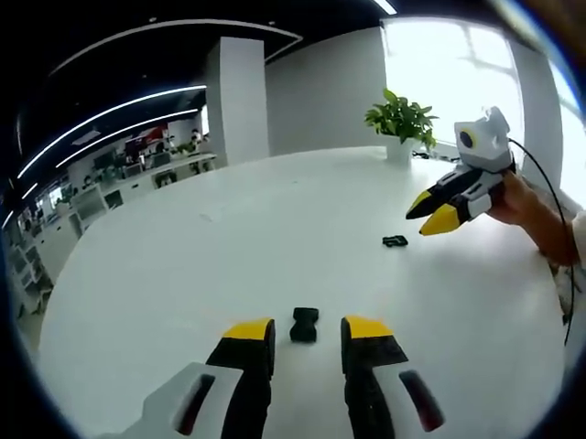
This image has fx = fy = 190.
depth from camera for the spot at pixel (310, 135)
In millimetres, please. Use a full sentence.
Measured from the camera, the spot at pixel (310, 135) is 2752 millimetres away.

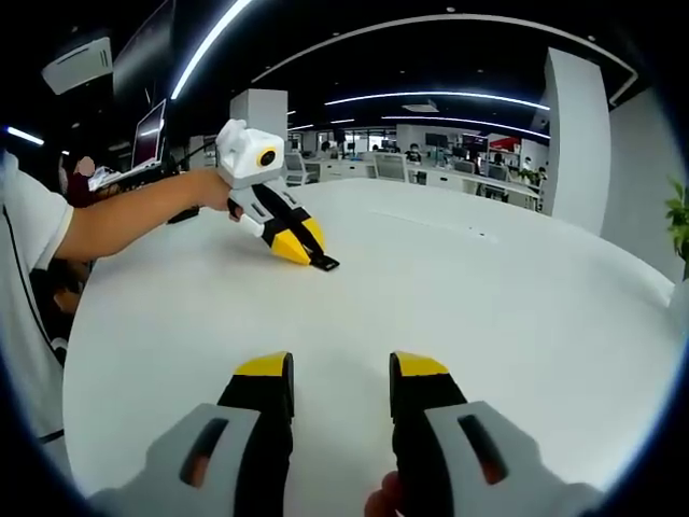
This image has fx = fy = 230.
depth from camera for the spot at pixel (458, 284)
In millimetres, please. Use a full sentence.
Measured from the camera, the spot at pixel (458, 284) is 229 millimetres away.

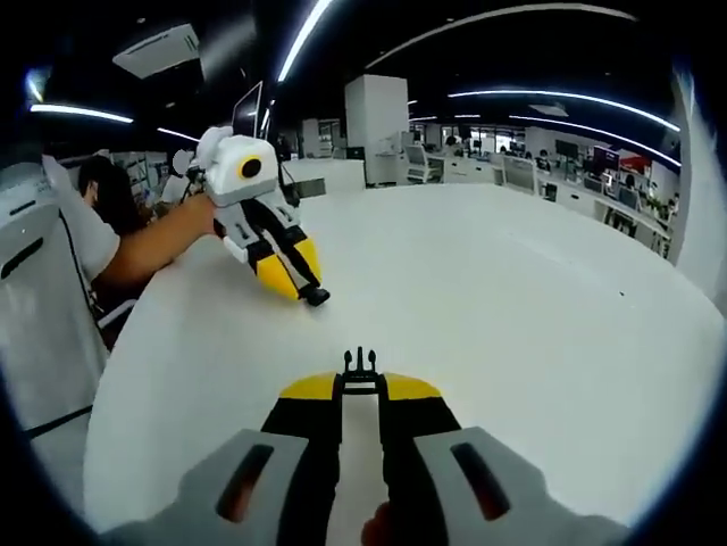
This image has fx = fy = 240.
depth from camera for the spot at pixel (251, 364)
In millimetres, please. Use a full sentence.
Measured from the camera, the spot at pixel (251, 364) is 162 millimetres away.

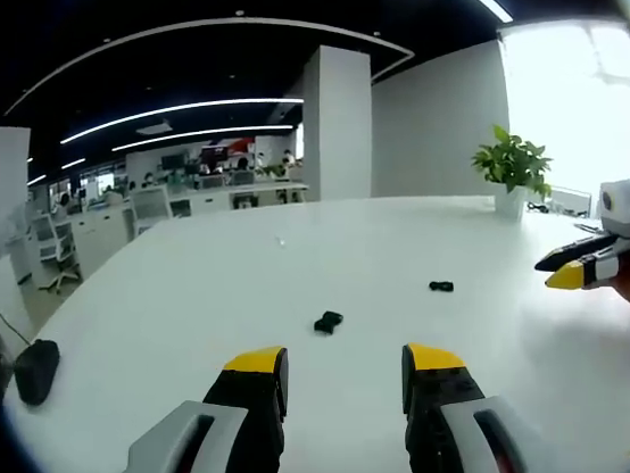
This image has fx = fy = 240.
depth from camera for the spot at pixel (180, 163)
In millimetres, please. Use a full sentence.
Measured from the camera, the spot at pixel (180, 163) is 4614 millimetres away.

